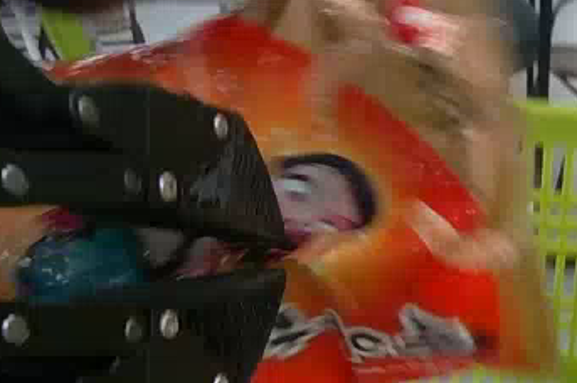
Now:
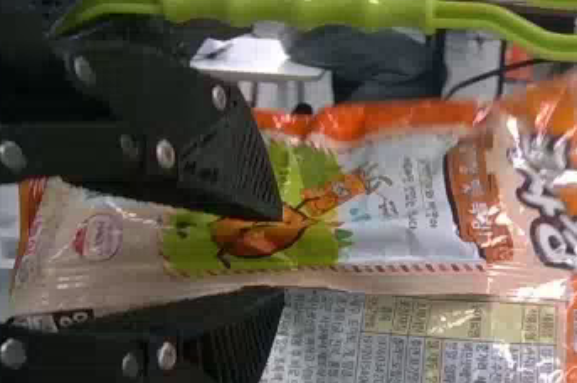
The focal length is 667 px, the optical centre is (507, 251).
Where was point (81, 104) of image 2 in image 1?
on the gripper
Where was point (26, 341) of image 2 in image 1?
on the gripper
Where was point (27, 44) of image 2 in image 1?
on the gripper
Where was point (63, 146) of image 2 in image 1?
on the gripper
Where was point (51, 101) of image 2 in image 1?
on the gripper
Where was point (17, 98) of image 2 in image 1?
on the gripper
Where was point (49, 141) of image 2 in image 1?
on the gripper
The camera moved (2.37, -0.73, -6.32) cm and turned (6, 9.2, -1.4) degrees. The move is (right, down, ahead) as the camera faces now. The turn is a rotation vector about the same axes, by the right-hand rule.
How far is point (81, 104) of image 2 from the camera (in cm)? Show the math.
Match in image 1: it moves with the camera, so can't triangulate
Estimated depth ≈ 11.8 cm
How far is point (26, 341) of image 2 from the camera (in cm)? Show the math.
Match in image 1: it moves with the camera, so can't triangulate
Estimated depth ≈ 10.3 cm
